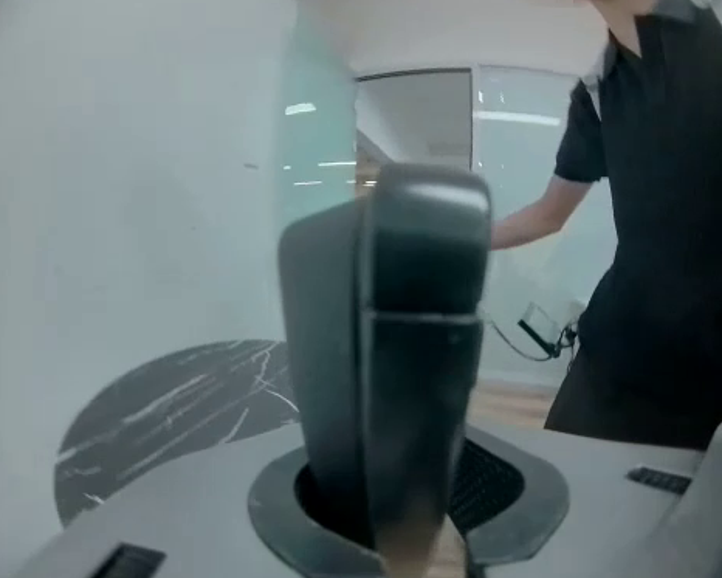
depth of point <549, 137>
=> 116.5 cm
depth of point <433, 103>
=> 154.7 cm
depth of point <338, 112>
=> 145.9 cm
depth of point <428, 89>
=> 151.8 cm
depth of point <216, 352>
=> 77.4 cm
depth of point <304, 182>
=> 131.2 cm
